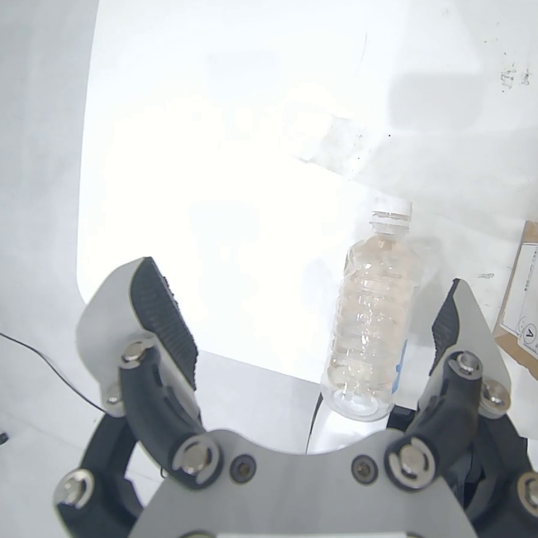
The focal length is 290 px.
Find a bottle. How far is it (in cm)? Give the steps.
Location: (381, 270)
Edges: (338, 301), (409, 316)
Span in pixels = √((409 − 338)² + (316 − 301)²) = 73 px
Actual span ≈ 5.8 cm
Depth = focal length × actual span ÷ span in pixels = 290 × 5.8 ÷ 73 = 23.0 cm
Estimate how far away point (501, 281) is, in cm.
25.4
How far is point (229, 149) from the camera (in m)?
0.274
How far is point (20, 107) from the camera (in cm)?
99.4
